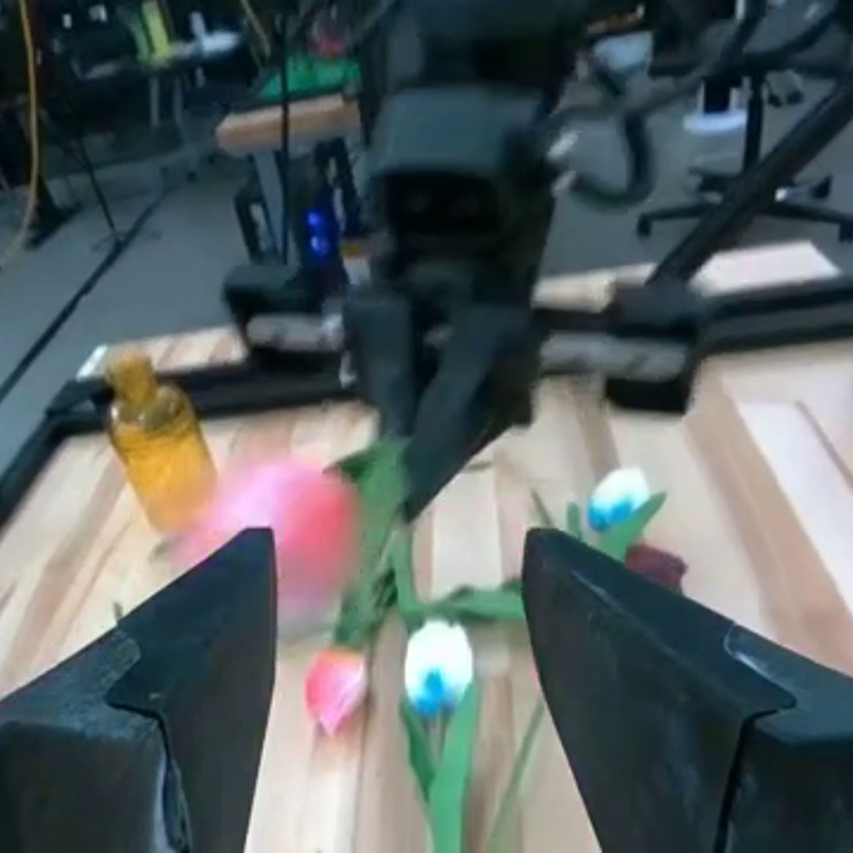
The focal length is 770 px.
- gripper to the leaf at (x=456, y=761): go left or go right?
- Right.
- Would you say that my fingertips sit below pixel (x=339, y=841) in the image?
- No.
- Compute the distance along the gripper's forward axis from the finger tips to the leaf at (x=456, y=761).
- 19.0 centimetres.
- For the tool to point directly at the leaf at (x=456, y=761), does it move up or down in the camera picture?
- Down.
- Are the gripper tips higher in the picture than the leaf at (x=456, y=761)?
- Yes.
